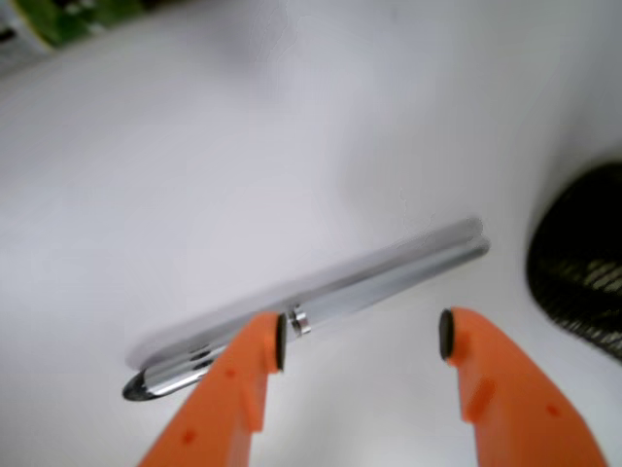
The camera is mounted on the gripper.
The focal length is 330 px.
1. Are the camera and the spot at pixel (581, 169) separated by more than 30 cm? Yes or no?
No
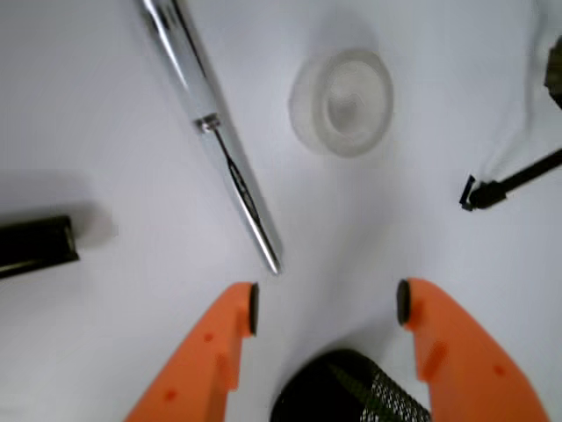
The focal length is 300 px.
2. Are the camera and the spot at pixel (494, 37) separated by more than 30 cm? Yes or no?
No
